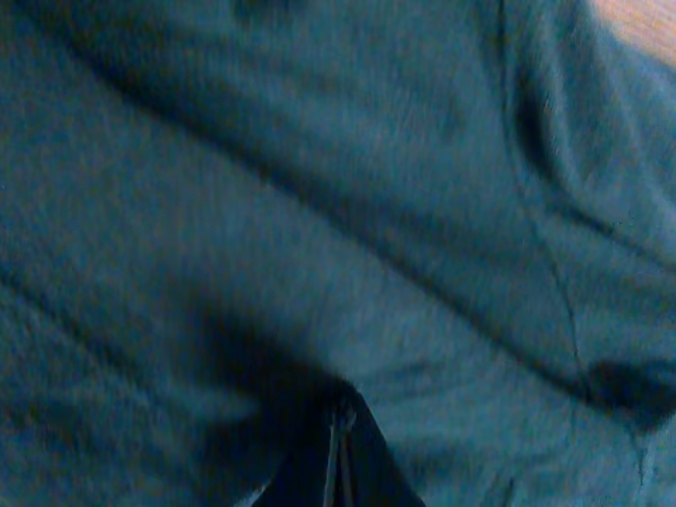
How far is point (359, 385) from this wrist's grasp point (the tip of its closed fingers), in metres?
0.013

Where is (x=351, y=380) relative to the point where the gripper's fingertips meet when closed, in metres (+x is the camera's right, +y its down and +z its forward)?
(0.003, -0.005, 0.010)

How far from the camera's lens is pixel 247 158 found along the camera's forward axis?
9.9cm

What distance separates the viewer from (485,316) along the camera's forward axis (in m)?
0.121

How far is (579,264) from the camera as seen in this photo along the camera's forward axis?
5.19 inches

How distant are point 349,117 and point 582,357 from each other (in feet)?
0.319

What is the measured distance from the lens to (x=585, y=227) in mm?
132

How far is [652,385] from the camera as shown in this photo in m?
0.145

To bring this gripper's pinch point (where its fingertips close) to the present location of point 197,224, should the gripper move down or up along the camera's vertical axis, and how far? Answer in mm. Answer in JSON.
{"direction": "up", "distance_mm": 40}

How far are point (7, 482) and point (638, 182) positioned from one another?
0.545ft

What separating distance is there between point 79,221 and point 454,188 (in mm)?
85

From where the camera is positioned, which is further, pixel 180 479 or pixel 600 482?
pixel 600 482

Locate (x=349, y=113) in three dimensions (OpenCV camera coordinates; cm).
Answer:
(0.3, -3.2, 10.4)

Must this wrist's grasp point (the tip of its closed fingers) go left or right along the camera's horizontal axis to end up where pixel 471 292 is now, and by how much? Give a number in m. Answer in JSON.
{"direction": "right", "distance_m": 0.035}

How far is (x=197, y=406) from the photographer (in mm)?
97

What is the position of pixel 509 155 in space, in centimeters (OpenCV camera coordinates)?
(4.5, -2.6, 12.0)

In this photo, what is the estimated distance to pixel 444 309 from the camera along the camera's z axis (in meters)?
0.115

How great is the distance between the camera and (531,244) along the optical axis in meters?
0.126

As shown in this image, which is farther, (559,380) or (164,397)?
(559,380)

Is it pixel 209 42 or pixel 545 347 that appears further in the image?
pixel 545 347

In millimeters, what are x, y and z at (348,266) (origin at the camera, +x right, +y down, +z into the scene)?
(2, 3, 105)

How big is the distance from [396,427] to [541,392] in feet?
0.149

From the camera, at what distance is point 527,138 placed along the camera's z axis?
12.0cm

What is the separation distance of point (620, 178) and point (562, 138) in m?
0.023
